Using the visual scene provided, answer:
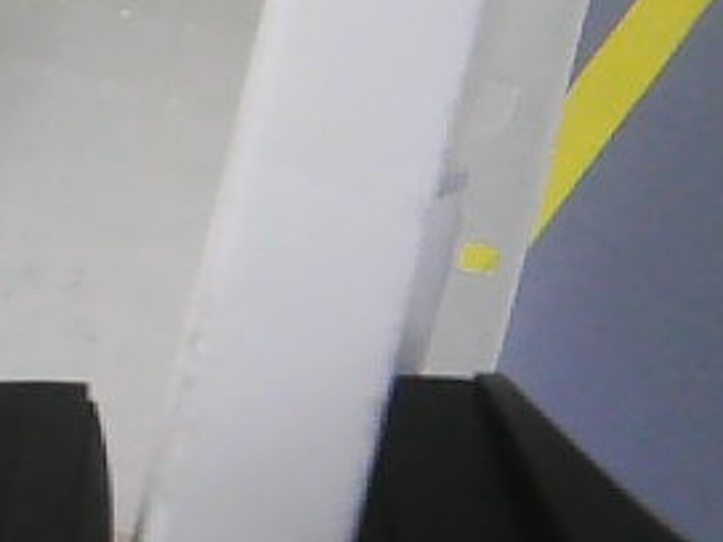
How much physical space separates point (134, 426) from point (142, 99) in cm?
8.4

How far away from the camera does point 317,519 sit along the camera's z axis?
0.094 meters

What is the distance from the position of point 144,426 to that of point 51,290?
4.2 cm

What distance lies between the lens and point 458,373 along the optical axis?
0.191 metres

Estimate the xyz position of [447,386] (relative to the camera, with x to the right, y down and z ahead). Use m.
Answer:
(0.007, 0.009, 0.111)

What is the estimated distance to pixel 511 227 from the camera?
0.207m

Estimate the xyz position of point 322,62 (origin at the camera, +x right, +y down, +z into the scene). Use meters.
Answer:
(-0.003, -0.015, 0.096)

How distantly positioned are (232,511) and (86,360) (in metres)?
0.250

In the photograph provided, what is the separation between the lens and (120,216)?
332 mm

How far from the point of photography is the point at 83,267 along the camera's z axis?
1.087 ft

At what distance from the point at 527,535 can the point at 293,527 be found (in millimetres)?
16

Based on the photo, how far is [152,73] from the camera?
1.091ft

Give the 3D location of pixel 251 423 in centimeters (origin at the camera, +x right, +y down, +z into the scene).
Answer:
(-0.8, 1.1, 9.4)

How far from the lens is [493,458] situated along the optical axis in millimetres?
104

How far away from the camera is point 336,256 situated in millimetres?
95

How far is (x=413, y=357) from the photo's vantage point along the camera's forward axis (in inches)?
3.91

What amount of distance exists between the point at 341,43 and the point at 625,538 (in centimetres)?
3.9

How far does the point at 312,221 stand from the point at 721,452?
1117mm
